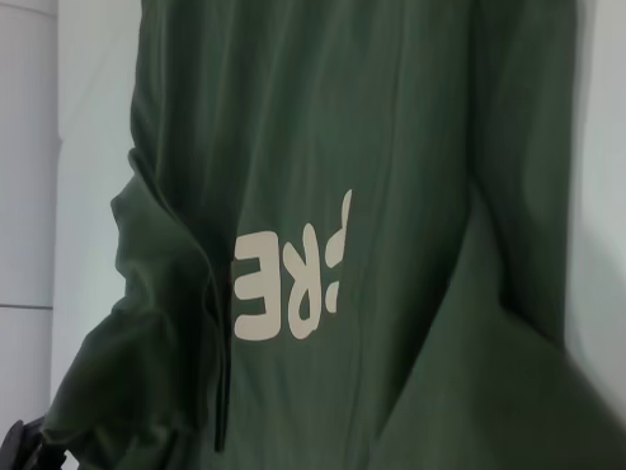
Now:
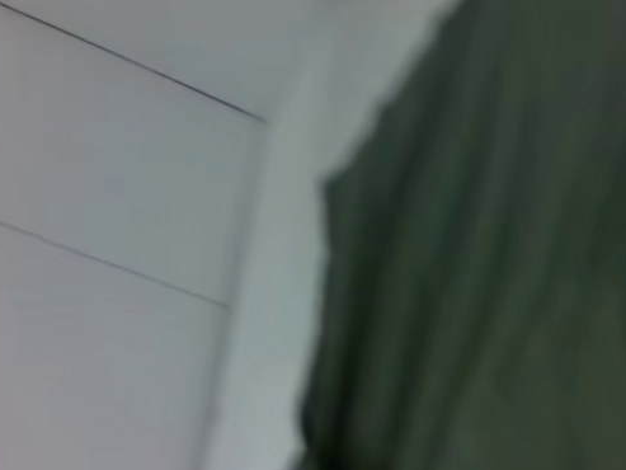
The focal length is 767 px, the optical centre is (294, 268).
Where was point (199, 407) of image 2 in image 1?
[36, 137]
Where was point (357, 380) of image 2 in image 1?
[190, 70]
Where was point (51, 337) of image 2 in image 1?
out of view
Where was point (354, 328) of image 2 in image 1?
[178, 4]
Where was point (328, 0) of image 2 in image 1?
out of view
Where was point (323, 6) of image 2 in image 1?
out of view
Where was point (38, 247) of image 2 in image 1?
out of view
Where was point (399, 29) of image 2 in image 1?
out of view
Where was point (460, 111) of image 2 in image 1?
out of view
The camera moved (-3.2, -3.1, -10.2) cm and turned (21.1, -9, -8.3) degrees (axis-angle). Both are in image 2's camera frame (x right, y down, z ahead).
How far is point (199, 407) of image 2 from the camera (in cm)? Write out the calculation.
Match in image 1: (36, 137)
Lens distortion: small
Without the rotation = (36, 137) rotated by (-21.1, 9, 8.3) degrees = (166, 396)
Parallax in x = 166 - 199 = -33 px
Pixels from centre = 166 - 294 = -128 px
Depth = (focal length · move right - pixels from centre · move ahead) / parallax = (767 · (-3.2) - (-128) · (-10.2)) / (-33) = (-2454.4 - 1305.6) / (-33) = -3760 / (-33) = 113.9 cm
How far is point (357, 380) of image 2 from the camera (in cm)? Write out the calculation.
Match in image 1: (190, 70)
Lens distortion: small
Without the rotation = (190, 70) rotated by (-21.1, 9, 8.3) degrees = (322, 353)
Parallax in x = 322 - 357 = -35 px
Pixels from centre = 322 - 294 = 28 px
Depth = (focal length · move right - pixels from centre · move ahead) / parallax = (767 · (-3.2) - 28 · (-10.2)) / (-35) = (-2454.4 - (-285.6)) / (-35) = -2168.8 / (-35) = 62.0 cm
